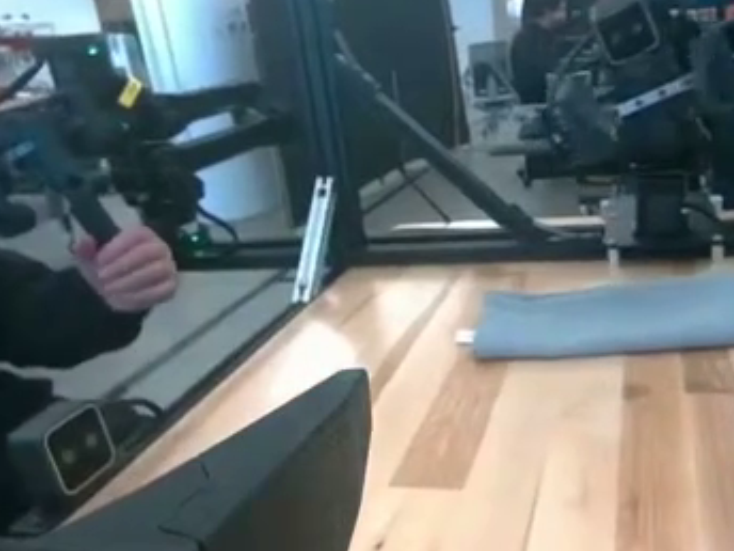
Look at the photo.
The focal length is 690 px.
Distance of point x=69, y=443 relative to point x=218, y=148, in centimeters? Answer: 50.3 cm
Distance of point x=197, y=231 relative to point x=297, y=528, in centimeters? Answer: 88.2 cm
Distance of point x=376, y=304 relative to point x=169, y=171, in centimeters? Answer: 31.6 cm
